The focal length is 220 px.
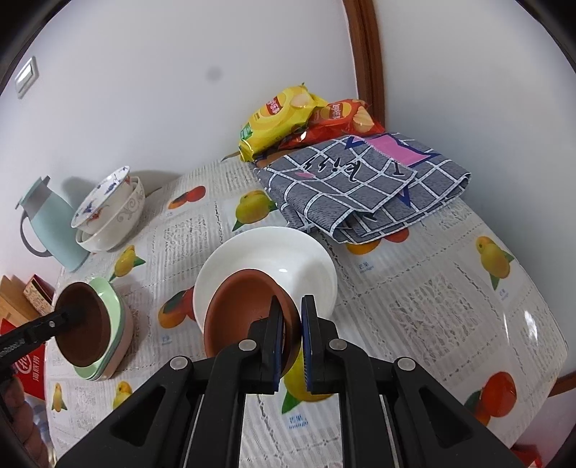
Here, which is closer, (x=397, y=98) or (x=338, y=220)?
(x=338, y=220)

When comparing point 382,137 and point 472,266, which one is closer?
point 472,266

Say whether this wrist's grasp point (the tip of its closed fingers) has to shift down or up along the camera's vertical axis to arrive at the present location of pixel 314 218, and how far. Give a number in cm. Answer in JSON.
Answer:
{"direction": "up", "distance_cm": 6.3}

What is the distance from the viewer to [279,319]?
3.71 inches

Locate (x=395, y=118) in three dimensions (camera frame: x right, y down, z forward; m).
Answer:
(0.269, -0.331, 0.467)

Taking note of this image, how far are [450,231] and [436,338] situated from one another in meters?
0.14

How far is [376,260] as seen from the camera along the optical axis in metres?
0.23

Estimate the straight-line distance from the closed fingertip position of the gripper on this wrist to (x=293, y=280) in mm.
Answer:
82

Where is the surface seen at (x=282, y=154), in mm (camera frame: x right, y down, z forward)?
(-20, -174, 400)

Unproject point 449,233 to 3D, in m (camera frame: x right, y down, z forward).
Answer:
(0.199, -0.016, 0.231)

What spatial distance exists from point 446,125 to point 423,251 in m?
0.32

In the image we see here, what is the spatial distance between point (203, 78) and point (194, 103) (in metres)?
0.06

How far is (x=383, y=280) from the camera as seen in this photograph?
0.22m

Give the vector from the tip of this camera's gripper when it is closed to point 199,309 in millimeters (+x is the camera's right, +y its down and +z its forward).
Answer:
(-80, 18, 41)

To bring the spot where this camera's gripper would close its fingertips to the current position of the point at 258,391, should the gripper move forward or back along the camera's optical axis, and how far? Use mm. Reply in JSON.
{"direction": "back", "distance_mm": 66}

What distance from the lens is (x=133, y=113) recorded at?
1.077ft

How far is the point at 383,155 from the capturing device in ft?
0.96

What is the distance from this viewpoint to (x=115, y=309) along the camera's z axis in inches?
9.15

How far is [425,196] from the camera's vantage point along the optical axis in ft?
0.82

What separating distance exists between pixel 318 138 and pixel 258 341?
38.3 centimetres

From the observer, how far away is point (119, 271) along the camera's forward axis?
29.5 cm

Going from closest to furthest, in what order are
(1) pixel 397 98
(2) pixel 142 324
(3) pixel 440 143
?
(2) pixel 142 324, (3) pixel 440 143, (1) pixel 397 98

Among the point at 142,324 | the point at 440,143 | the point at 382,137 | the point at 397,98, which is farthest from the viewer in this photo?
the point at 397,98

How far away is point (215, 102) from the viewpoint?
0.40m

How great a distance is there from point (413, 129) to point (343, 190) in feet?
1.16

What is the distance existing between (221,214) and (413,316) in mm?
295

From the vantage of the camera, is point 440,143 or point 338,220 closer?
point 338,220
